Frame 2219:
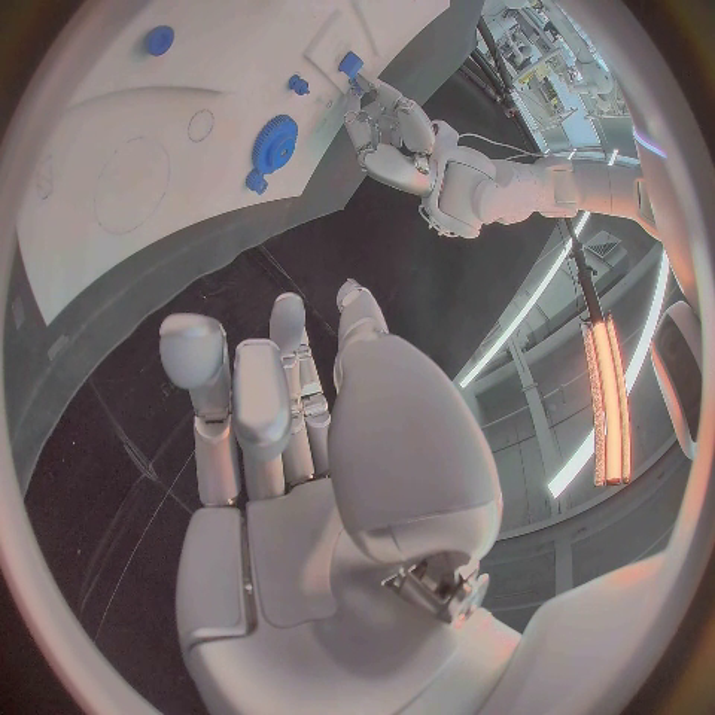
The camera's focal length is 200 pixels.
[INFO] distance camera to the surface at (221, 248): 9.6 in
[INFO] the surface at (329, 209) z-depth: 22.6 in
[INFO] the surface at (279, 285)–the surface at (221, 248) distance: 27.4 in
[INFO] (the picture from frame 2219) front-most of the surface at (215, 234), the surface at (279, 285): the surface at (215, 234)
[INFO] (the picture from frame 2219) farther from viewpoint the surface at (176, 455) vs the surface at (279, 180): the surface at (176, 455)
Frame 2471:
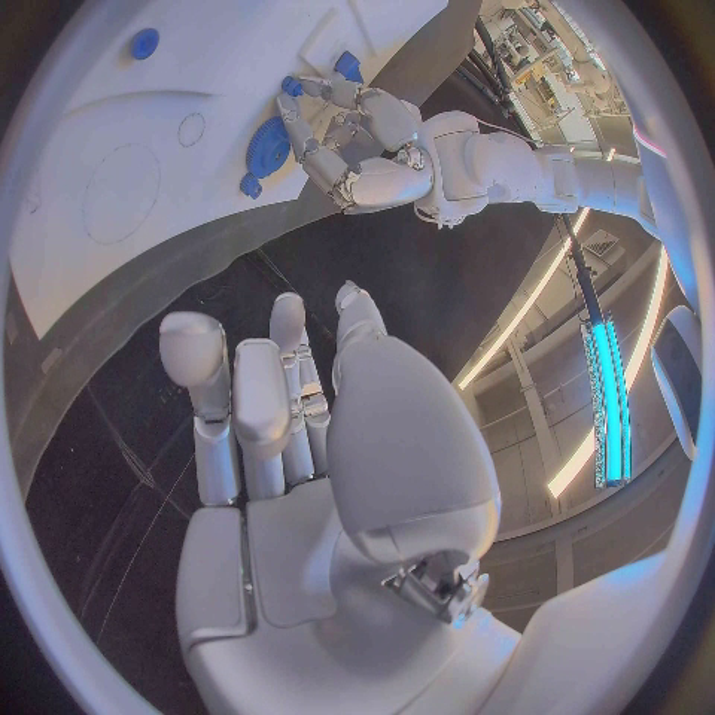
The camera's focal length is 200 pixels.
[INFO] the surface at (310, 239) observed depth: 32.0 in
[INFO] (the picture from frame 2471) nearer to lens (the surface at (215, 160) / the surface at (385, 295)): the surface at (215, 160)
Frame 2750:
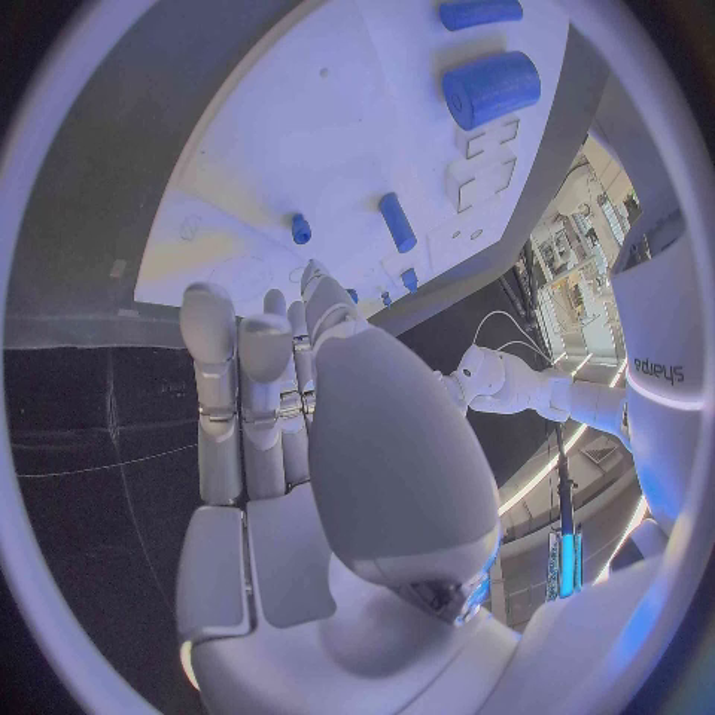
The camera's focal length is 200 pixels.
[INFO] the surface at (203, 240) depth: 4.7 in
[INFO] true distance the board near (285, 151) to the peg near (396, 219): 3.5 in
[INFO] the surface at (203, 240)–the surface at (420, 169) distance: 7.2 in
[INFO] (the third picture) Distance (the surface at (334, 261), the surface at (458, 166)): 5.8 in
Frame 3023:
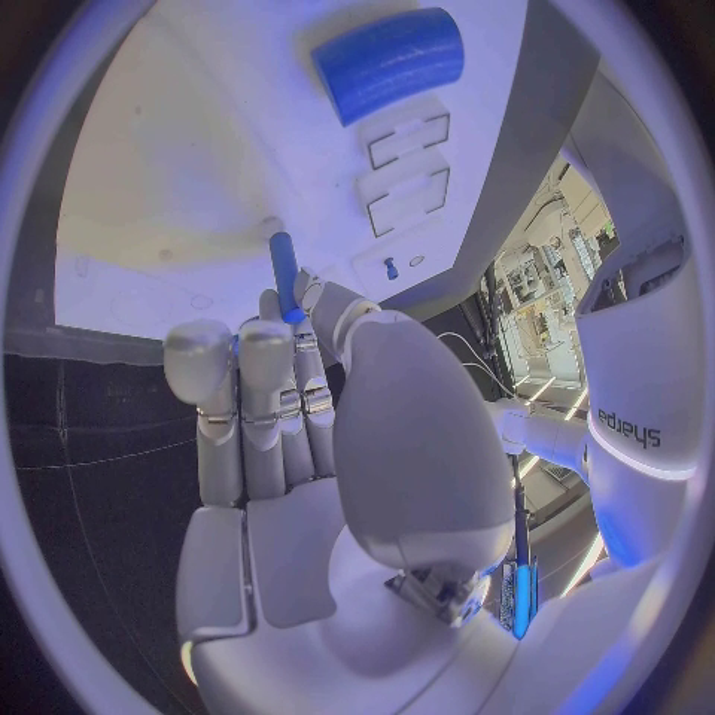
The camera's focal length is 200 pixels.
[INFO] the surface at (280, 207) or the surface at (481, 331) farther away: the surface at (481, 331)
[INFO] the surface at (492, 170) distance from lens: 5.6 in
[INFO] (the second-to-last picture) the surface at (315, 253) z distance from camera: 7.5 in
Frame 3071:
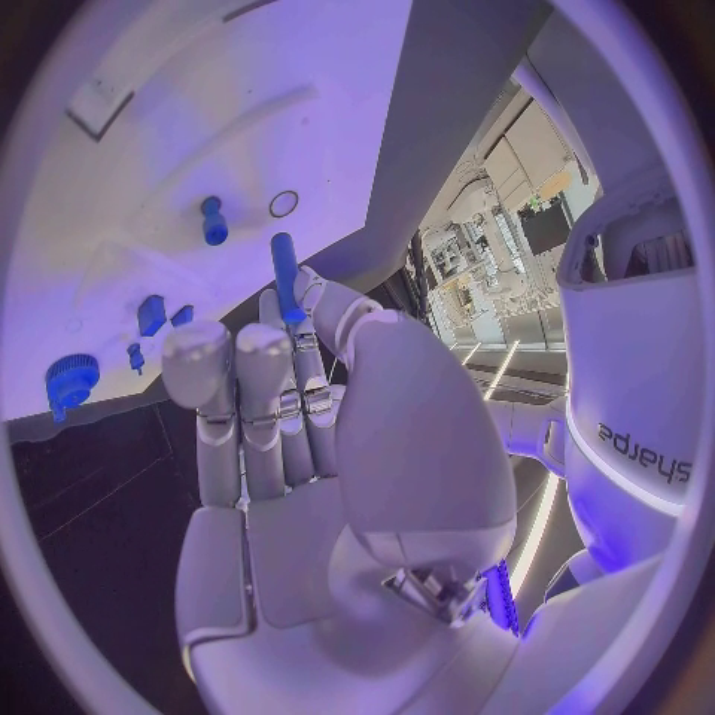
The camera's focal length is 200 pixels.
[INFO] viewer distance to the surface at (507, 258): 86.7 in
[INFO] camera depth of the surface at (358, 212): 7.9 in
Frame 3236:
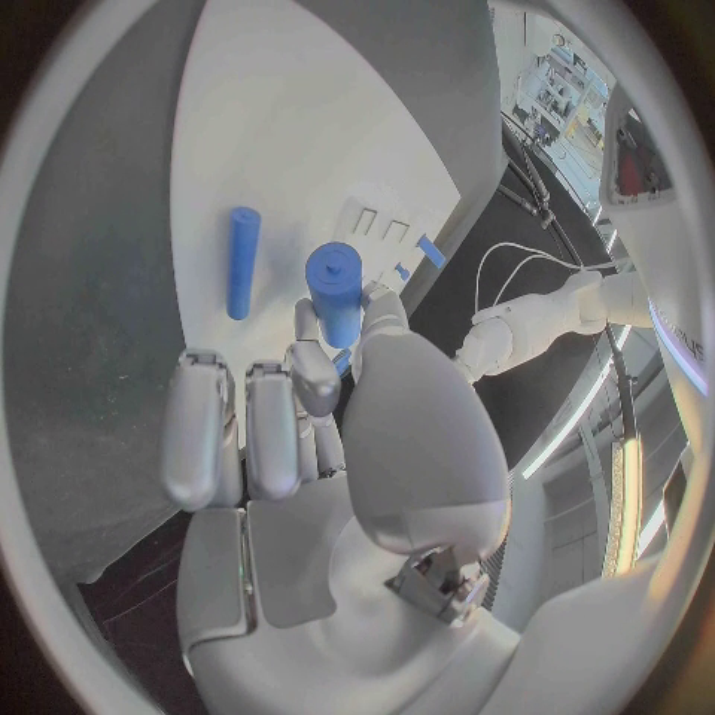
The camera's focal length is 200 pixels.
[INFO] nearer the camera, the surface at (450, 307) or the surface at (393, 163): the surface at (393, 163)
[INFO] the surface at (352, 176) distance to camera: 4.4 in
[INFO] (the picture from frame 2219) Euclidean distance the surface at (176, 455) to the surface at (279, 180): 27.3 in
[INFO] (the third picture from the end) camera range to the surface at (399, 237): 8.0 in
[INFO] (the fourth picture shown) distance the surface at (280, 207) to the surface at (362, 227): 3.1 in
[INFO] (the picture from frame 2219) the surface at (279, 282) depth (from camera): 35.6 in
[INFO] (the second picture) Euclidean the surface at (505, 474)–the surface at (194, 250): 111.5 in
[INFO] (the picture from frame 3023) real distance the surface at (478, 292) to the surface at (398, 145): 29.8 in
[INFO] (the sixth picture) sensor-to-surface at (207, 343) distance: 4.5 in
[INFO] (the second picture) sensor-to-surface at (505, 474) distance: 70.6 in
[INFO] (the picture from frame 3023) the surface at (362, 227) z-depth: 6.8 in
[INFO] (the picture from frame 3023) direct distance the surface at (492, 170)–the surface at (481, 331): 25.5 in
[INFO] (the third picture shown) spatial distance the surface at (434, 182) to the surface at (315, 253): 5.1 in
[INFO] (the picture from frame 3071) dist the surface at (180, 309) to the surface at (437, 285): 123.4 in
